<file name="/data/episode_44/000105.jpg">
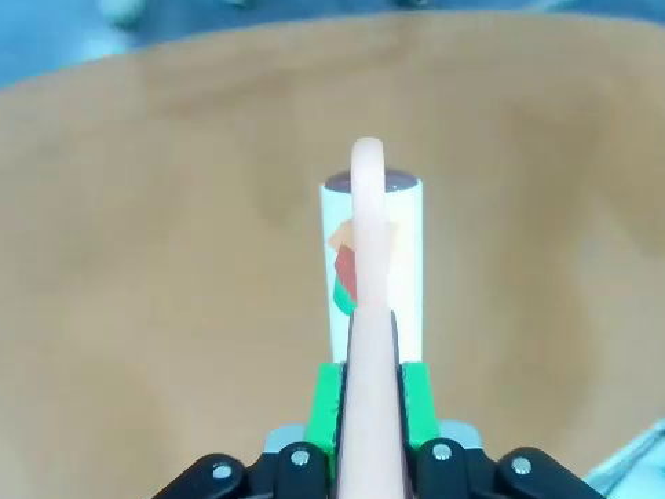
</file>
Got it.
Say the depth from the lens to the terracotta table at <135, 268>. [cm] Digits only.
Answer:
38.5
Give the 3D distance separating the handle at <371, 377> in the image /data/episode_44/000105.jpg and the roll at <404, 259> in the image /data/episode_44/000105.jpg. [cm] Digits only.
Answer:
6.3
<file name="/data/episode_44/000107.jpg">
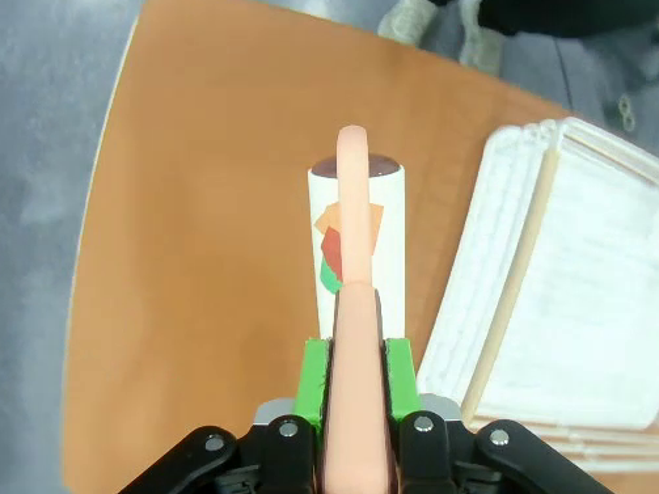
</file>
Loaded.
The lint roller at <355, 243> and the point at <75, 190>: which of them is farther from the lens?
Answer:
point at <75, 190>
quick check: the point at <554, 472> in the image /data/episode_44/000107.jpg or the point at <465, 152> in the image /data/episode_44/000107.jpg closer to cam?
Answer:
point at <554, 472> in the image /data/episode_44/000107.jpg
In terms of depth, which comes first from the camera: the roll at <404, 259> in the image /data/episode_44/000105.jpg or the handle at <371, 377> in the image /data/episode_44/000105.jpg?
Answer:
handle
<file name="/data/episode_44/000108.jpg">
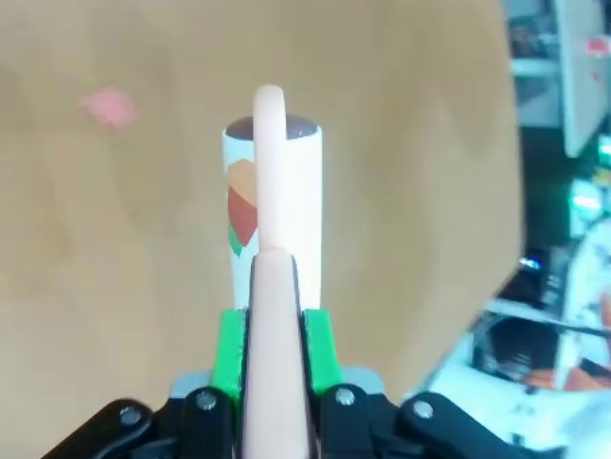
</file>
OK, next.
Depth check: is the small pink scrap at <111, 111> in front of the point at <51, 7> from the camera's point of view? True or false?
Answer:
False.
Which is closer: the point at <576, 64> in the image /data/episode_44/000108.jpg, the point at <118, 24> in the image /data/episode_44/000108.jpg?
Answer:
point at <118, 24> in the image /data/episode_44/000108.jpg
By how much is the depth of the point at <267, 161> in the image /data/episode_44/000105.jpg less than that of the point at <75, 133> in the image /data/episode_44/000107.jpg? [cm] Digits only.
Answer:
76.3
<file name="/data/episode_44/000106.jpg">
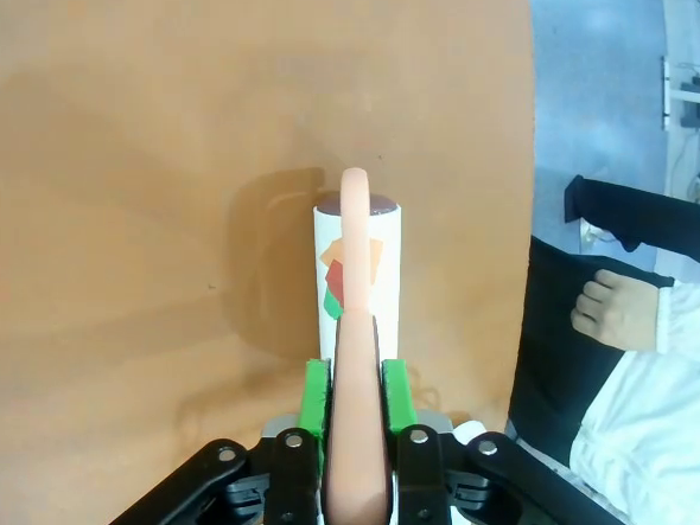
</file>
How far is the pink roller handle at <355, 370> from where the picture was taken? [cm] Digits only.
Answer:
13.4
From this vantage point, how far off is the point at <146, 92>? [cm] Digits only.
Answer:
17.0
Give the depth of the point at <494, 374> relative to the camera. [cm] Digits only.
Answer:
37.4
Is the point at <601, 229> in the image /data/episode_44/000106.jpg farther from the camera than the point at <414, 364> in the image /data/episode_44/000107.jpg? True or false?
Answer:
True.
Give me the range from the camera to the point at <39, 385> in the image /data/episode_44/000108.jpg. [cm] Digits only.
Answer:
26.1
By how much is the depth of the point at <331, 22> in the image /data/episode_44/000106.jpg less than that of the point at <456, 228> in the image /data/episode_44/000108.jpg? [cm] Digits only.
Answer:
45.1
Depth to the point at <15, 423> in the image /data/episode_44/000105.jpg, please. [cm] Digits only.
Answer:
35.3
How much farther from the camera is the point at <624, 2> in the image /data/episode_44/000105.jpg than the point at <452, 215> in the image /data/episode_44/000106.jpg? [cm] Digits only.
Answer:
138.0
